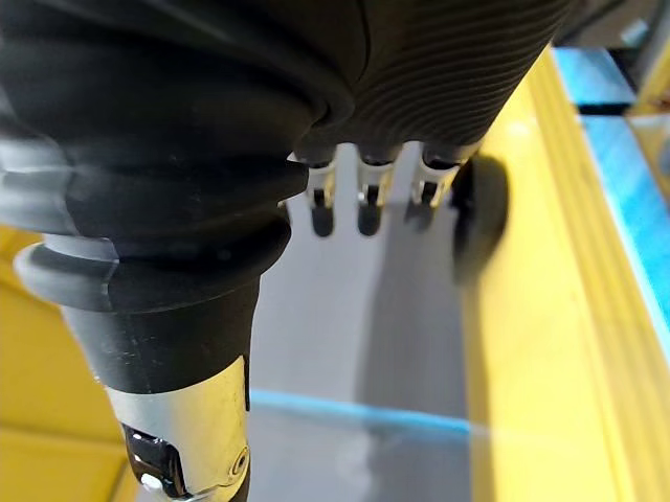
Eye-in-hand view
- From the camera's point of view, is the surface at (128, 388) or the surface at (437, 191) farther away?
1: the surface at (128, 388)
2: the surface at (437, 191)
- 2
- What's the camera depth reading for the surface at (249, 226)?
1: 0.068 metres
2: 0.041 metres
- 1
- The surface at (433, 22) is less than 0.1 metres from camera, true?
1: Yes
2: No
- 1
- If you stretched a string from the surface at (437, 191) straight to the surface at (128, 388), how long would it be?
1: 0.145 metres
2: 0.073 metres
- 1
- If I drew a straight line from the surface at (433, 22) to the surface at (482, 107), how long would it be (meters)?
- 0.030 metres
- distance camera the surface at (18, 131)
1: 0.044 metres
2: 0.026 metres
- 1
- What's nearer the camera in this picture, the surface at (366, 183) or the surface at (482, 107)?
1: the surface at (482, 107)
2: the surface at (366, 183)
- 1
